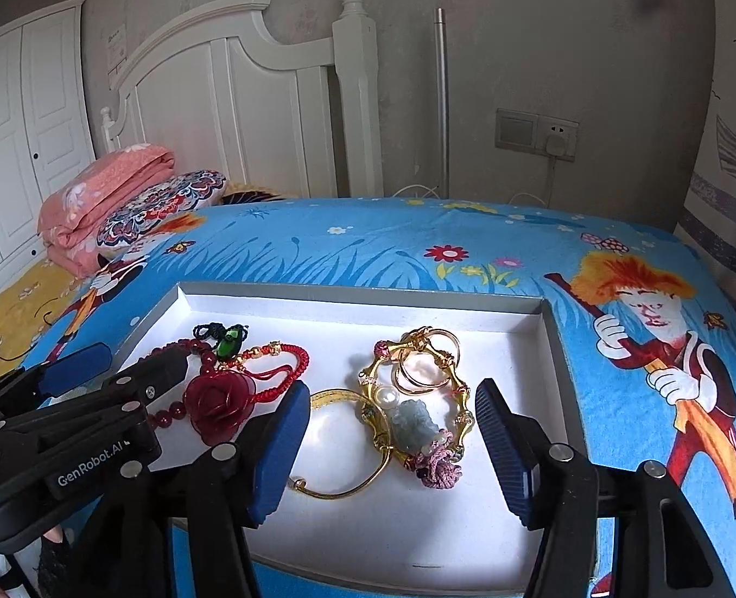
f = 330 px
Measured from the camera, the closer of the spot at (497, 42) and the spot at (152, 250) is the spot at (152, 250).
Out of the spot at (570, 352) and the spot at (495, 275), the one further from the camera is the spot at (495, 275).
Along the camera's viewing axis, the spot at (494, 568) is 0.102 metres out.
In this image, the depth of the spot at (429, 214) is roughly 0.377 metres.
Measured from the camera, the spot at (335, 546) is 0.120 metres away.
